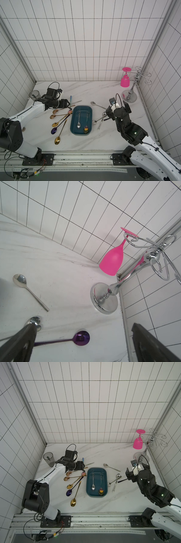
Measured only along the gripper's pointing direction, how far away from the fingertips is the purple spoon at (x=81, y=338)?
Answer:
Looks like 14.2 cm.
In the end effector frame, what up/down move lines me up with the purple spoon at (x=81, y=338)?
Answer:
You need 23.9 cm down.
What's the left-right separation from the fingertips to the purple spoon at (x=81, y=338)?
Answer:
It's 0.9 cm to the left.
